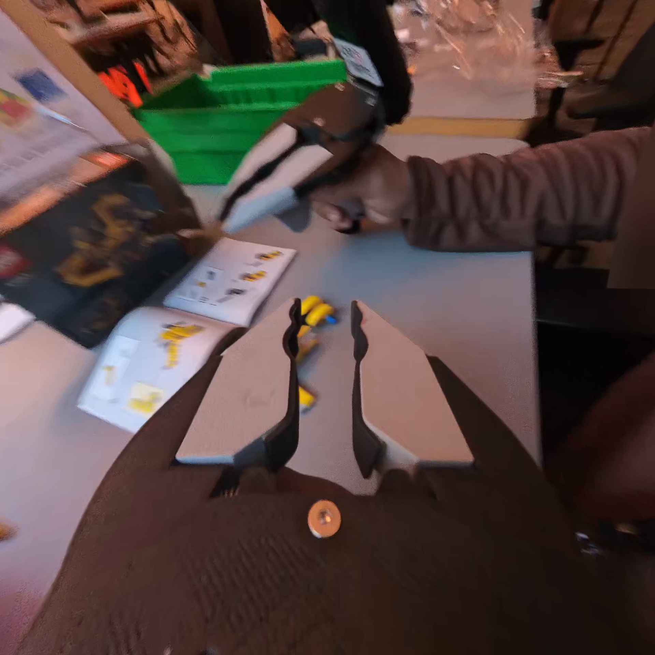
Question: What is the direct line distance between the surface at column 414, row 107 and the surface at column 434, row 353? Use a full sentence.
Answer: Measured point to point, the surface at column 414, row 107 and the surface at column 434, row 353 are 50.7 centimeters apart.

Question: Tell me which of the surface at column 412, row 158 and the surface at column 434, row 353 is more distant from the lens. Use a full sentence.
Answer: Comparing the surface at column 412, row 158 with the surface at column 434, row 353, the object at greater depth is the surface at column 412, row 158.

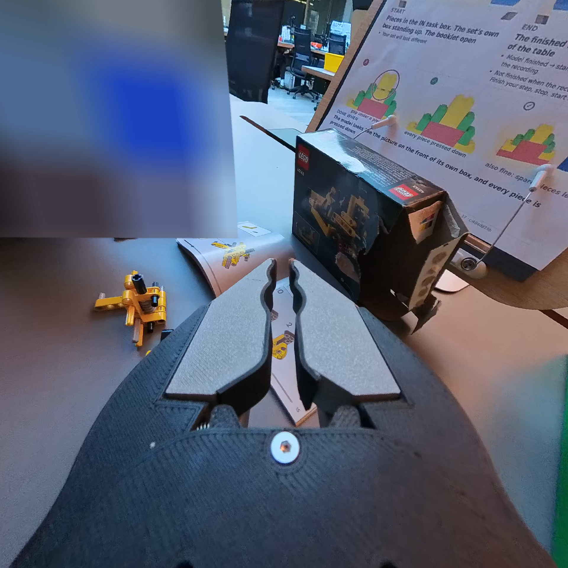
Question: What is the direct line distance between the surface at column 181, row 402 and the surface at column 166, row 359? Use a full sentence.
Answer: Measured point to point, the surface at column 181, row 402 and the surface at column 166, row 359 are 1.6 centimeters apart.

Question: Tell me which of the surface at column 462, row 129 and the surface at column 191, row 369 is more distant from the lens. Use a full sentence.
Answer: Comparing the surface at column 462, row 129 with the surface at column 191, row 369, the object at greater depth is the surface at column 462, row 129.

